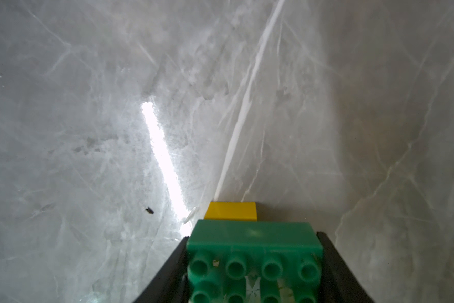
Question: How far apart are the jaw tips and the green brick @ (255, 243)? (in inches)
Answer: About 0.8 inches

